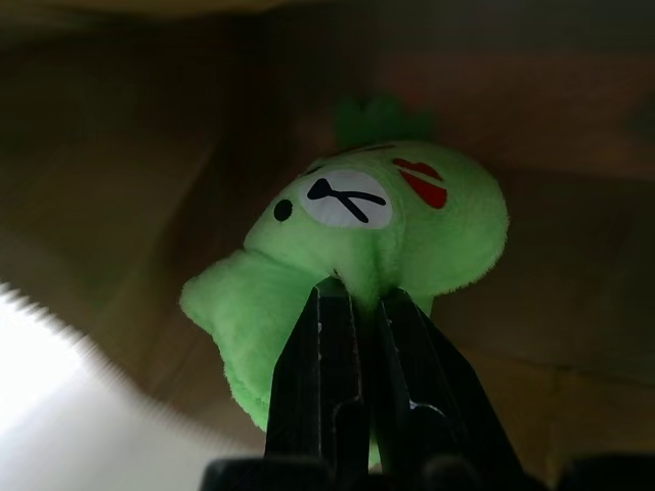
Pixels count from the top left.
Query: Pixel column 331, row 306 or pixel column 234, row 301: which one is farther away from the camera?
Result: pixel column 234, row 301
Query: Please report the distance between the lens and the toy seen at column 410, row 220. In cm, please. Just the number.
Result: 10.7
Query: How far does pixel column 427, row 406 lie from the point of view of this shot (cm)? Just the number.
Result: 6.1
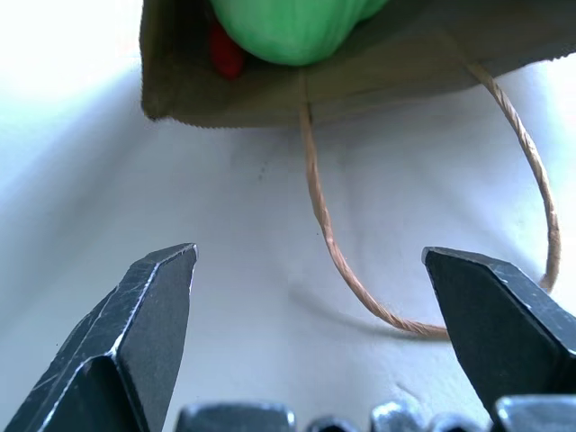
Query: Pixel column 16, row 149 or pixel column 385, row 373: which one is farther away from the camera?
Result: pixel column 16, row 149
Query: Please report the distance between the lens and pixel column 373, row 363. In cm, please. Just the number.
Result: 11.7
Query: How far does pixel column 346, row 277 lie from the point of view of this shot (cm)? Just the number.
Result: 13.4
